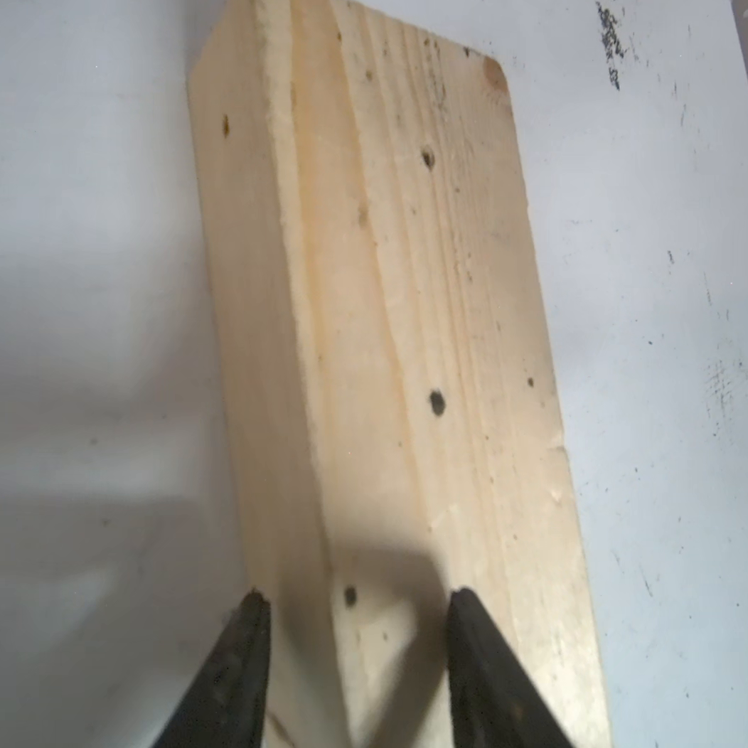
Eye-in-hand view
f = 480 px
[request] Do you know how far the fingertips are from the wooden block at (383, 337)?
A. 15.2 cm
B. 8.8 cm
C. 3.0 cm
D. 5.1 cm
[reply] D. 5.1 cm
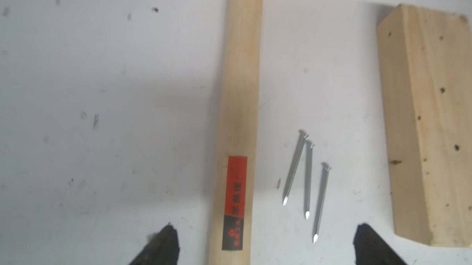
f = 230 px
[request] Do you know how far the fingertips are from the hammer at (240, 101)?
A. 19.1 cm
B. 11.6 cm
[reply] B. 11.6 cm
